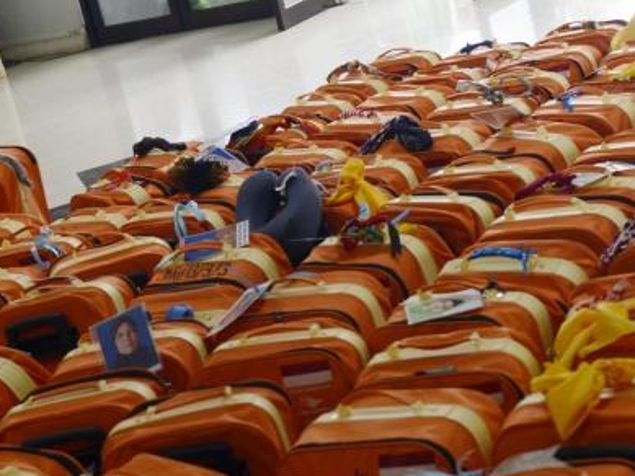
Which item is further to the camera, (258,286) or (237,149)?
(237,149)

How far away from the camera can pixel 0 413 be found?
3078 mm

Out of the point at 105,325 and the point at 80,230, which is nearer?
the point at 105,325

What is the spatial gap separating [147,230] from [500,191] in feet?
3.46

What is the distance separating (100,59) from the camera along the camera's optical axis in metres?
12.7

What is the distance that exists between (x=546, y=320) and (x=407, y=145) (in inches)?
58.2

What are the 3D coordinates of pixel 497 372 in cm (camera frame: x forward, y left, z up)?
(248, -31, -23)

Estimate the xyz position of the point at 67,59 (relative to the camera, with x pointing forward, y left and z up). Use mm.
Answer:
(13253, 2278, 1628)

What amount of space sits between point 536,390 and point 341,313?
0.73 meters

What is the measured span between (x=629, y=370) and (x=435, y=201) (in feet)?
4.34

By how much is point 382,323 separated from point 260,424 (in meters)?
0.45

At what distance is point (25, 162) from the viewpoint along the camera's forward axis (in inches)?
199

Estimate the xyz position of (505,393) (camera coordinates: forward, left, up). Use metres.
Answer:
(2.47, -0.32, -0.27)

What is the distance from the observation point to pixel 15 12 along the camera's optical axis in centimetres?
1389

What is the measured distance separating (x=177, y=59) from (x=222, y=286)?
8360 mm

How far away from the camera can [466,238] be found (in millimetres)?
3372

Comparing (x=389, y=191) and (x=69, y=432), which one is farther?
(x=389, y=191)

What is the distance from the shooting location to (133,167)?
4.91 meters

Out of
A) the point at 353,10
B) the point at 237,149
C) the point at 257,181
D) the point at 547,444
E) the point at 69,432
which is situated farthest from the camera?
the point at 353,10

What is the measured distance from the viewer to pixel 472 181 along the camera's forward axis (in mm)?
3594

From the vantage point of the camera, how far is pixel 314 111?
16.5ft

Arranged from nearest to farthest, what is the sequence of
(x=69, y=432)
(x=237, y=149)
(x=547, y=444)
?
1. (x=547, y=444)
2. (x=69, y=432)
3. (x=237, y=149)

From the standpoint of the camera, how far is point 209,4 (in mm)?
13013
